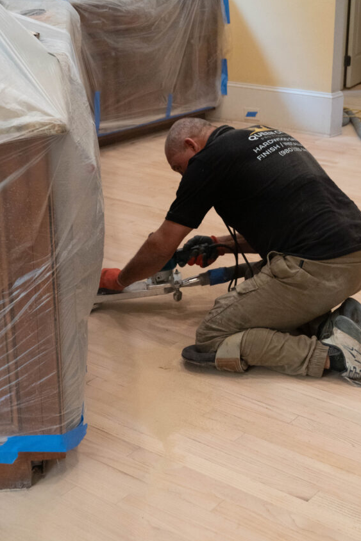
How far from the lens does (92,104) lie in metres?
3.93

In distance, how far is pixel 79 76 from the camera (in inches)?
73.4

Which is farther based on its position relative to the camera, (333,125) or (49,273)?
(333,125)

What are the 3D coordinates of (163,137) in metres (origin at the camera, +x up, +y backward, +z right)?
(0.85, -4.49, -0.11)

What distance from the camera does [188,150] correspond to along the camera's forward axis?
6.36 feet

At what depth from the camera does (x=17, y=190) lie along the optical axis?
4.24 feet

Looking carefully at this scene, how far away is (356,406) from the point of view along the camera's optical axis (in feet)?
5.76

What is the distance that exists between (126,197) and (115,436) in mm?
1842

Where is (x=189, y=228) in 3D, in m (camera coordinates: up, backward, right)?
(0.11, -1.91, 0.02)

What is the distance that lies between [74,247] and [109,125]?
2.81 metres

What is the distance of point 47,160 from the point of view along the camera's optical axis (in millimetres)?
1292

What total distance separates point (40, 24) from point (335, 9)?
2.33 m

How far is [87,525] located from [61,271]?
50cm

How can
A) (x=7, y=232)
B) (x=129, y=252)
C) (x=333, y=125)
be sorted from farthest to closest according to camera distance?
(x=333, y=125) → (x=129, y=252) → (x=7, y=232)

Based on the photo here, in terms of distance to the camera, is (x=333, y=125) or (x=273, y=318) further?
(x=333, y=125)

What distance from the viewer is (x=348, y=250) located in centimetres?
186

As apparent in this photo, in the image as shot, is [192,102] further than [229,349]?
Yes

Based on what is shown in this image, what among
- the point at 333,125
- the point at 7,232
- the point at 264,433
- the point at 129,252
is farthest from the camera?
the point at 333,125

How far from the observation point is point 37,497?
1.48 meters

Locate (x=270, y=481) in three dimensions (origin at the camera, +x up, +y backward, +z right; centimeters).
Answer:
(-45, -150, 19)

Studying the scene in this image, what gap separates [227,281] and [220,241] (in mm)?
131

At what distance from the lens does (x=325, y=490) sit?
4.84 ft

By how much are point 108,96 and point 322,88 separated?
1297mm
